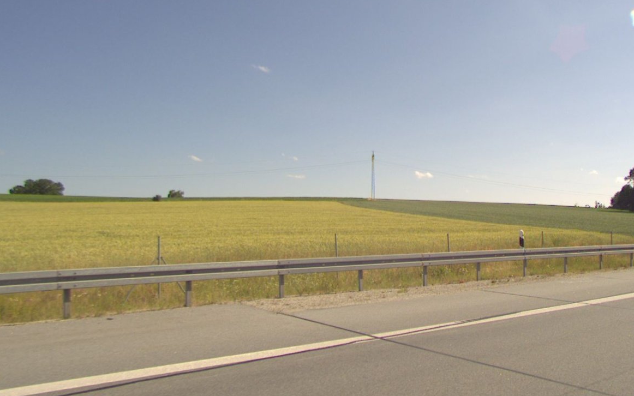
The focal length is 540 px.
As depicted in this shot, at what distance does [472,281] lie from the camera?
13.9 meters

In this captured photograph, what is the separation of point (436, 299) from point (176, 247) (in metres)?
18.4

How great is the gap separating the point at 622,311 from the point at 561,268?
32.6 ft

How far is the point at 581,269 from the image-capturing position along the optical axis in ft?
52.4

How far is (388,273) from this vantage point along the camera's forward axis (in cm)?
1583

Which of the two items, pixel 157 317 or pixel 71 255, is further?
pixel 71 255

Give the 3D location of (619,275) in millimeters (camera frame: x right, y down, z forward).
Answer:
(8384, 2063, 14071)

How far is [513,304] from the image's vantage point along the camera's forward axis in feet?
31.1

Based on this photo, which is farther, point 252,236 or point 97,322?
point 252,236

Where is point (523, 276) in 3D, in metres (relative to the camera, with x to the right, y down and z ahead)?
(5.86, 2.13, 14.72)

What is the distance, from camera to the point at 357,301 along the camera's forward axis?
33.6ft

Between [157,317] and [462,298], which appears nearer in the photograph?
[157,317]

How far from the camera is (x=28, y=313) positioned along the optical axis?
1067 centimetres

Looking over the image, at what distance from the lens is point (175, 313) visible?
9069 mm

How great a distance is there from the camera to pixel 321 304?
32.5ft

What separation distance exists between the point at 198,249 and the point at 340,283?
13329mm

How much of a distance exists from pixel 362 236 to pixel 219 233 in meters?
9.13

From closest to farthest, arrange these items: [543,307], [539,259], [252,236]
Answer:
[543,307] < [539,259] < [252,236]

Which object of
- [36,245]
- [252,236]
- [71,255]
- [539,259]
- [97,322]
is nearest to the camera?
[97,322]

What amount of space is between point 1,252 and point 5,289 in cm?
1673

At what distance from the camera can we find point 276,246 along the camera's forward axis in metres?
28.5

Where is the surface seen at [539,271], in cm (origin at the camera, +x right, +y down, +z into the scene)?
(721, 230, 1678)

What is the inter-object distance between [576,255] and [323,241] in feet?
53.6
